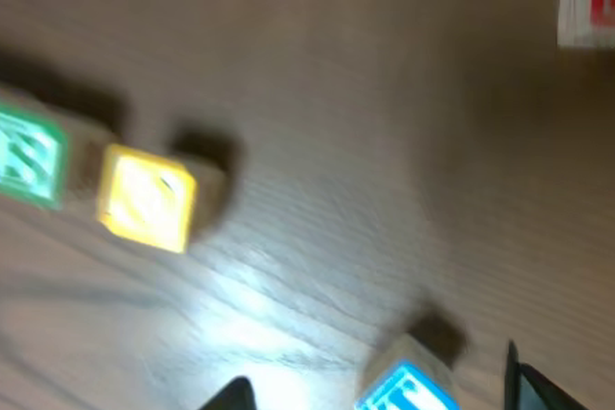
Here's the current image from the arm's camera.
Should a rope on the green cube @ (25, 140) be pulled rightwards to centre it in the frame?
[1] no [2] yes
2
Turning the image 90 degrees clockwise, in which half would the green cube @ (25, 140) land, bottom or top?
[1] bottom [2] top
2
